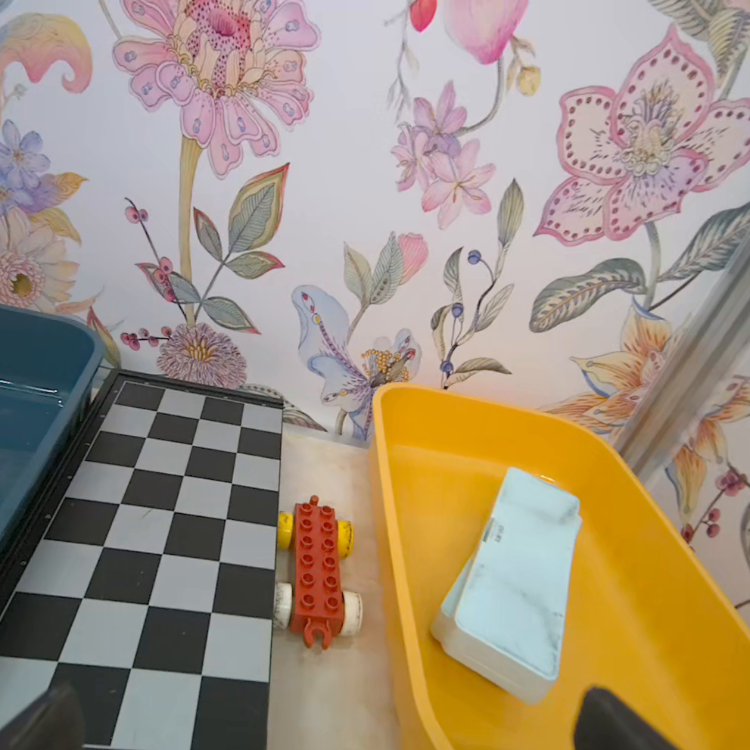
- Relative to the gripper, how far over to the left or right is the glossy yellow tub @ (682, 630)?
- The lateral offset of the glossy yellow tub @ (682, 630) from the gripper fingertips is 0.260 meters to the right.
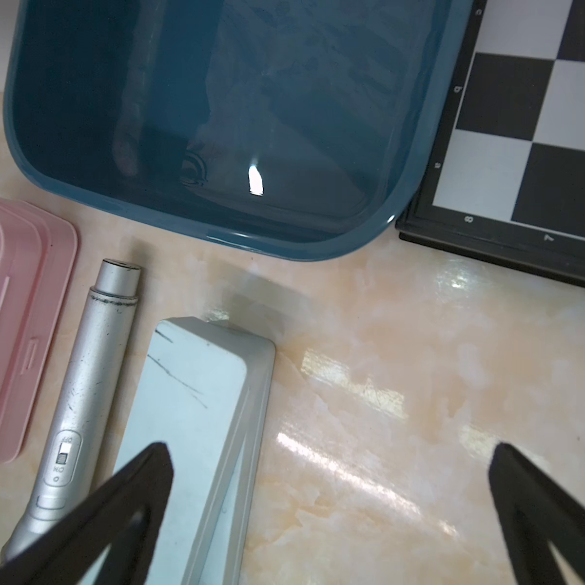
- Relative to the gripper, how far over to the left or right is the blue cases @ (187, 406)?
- The lateral offset of the blue cases @ (187, 406) from the gripper fingertips is 0.082 meters to the left.
